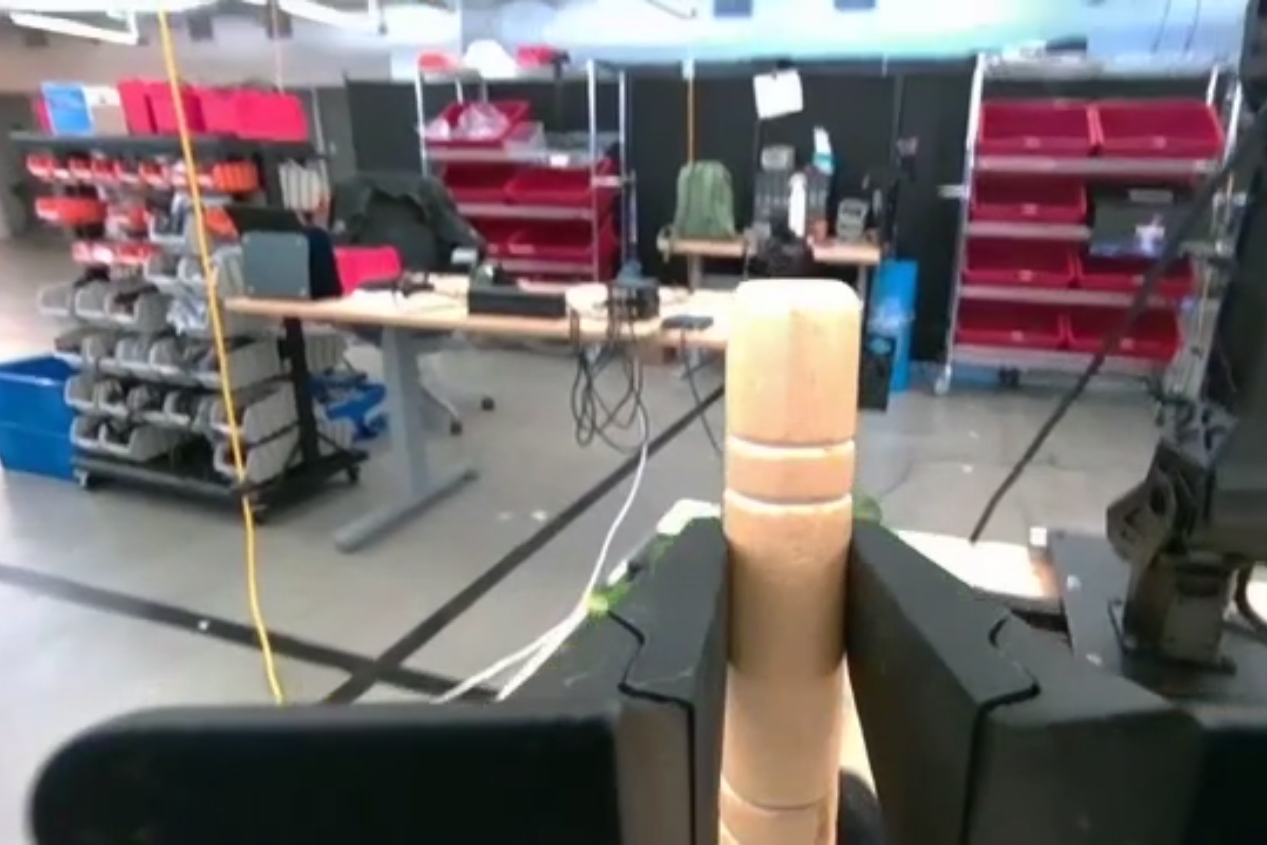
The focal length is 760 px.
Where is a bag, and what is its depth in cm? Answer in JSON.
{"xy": [702, 186], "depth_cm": 386.9}
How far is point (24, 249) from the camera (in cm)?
541.7
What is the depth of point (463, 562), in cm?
236.0
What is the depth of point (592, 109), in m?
4.51
